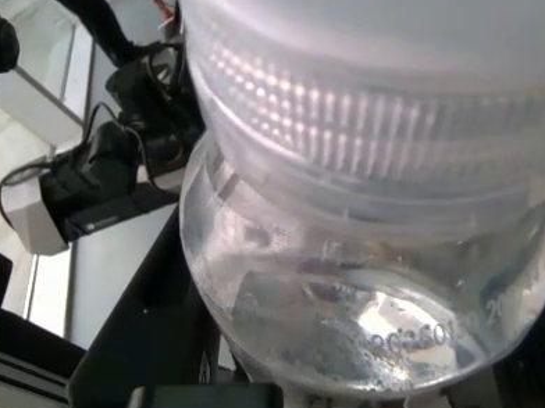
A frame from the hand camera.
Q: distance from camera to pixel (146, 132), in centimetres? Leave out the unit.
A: 51
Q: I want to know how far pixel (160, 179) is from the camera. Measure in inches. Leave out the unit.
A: 22
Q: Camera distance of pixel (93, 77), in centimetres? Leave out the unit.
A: 239
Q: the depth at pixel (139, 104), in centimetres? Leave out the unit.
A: 49
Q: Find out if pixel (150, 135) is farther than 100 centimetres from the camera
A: no
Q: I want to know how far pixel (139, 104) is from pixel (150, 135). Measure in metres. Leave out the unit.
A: 0.04
